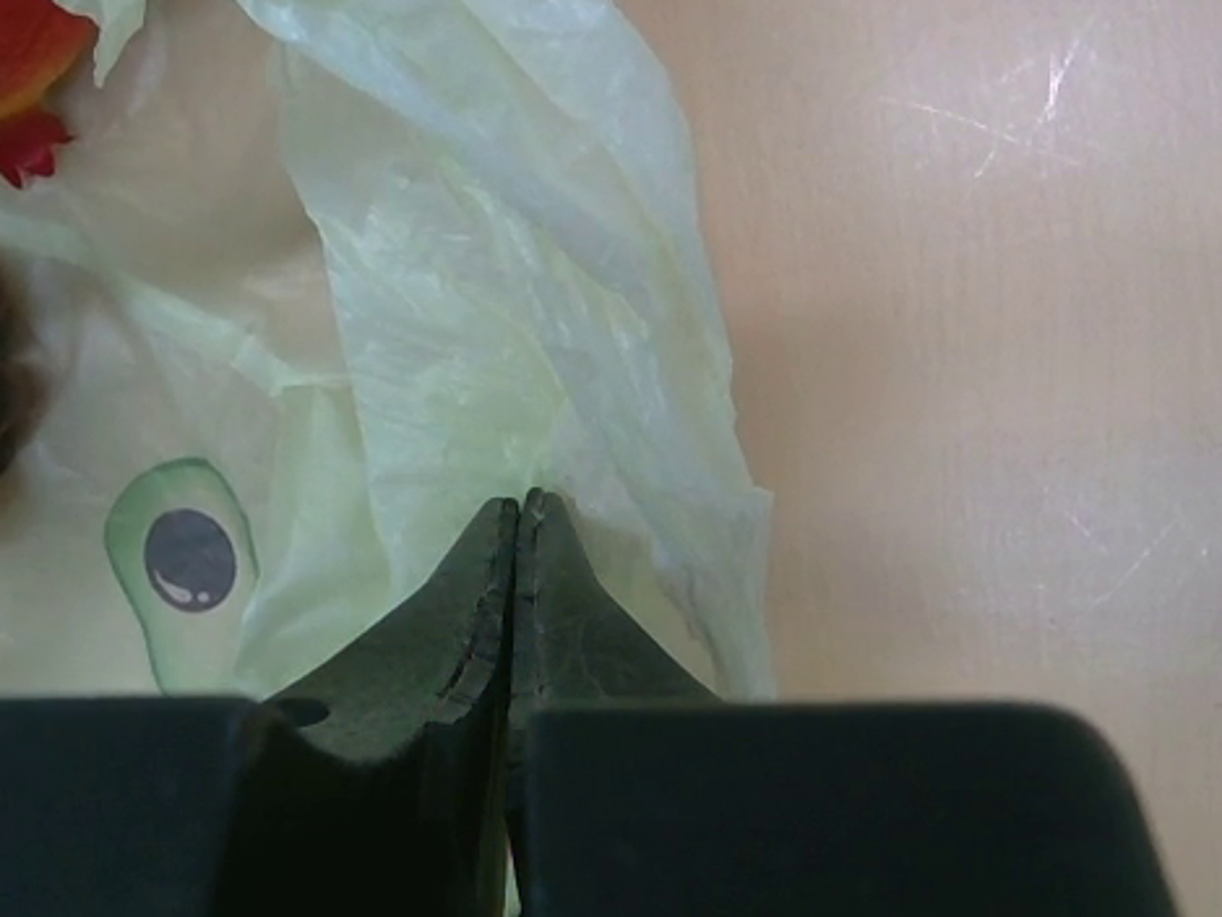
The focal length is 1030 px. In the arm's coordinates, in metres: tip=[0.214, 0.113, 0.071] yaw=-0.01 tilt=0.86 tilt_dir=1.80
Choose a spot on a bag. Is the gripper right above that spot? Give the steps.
Bag: at (360, 267)
Going straight down, the gripper lands at: (607, 476)
Gap right in the image: about -0.035 m
Gap up in the image: about 0.040 m
Image right, in the arm's axes = (cos(yaw), sin(yaw)) = (cos(-0.01), sin(-0.01)) = (1.000, -0.010)
Image up, in the arm's axes = (-sin(yaw), cos(yaw)) = (0.010, 1.000)
Move = gap right * image right + gap up * image up = -0.035 * (1.000, -0.010) + 0.040 * (0.010, 1.000) = (-0.035, 0.040) m
New position = tip + move = (0.214, 0.113) + (-0.035, 0.040) = (0.179, 0.153) m
Length of the move = sqrt((-0.035)^2 + 0.040^2) = 0.053 m
Lined up (within 0.02 m)? 0.053 >= 0.02, so no
